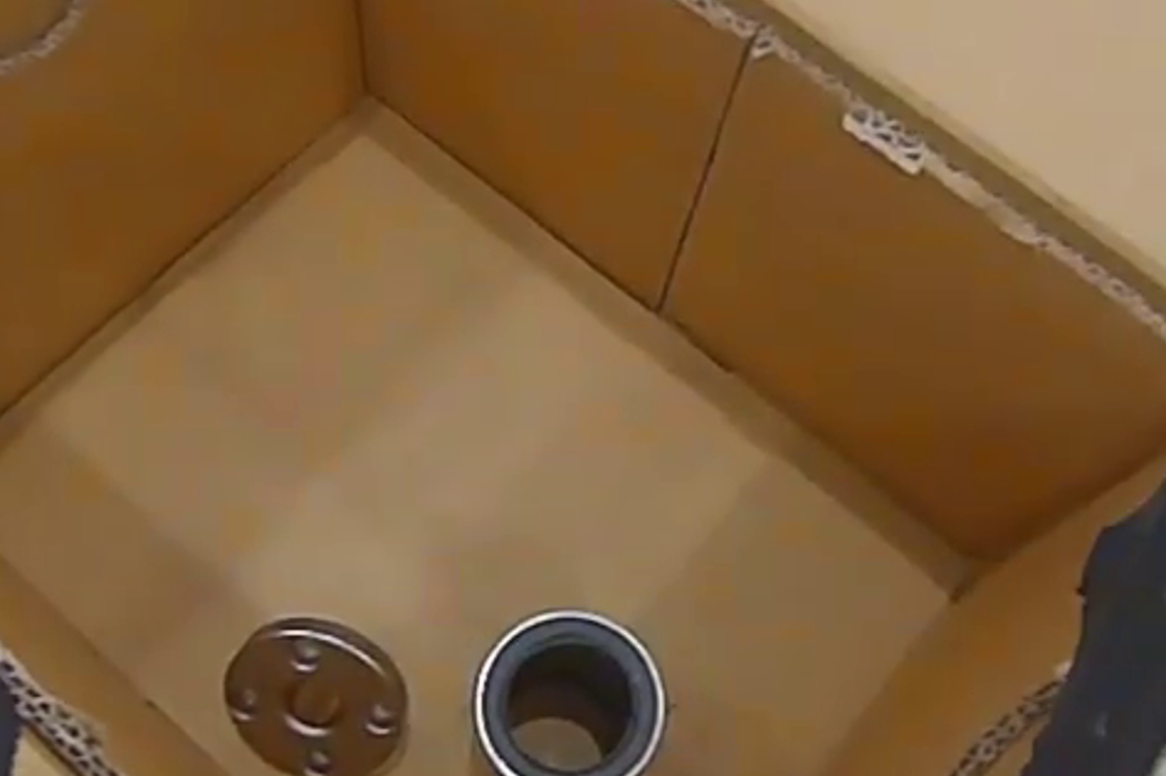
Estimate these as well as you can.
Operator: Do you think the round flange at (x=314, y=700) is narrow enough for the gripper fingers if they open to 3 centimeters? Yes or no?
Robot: no
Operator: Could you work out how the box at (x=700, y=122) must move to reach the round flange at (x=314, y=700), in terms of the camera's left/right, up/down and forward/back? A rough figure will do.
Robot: 11 centimeters left, 17 centimeters down, 2 centimeters forward
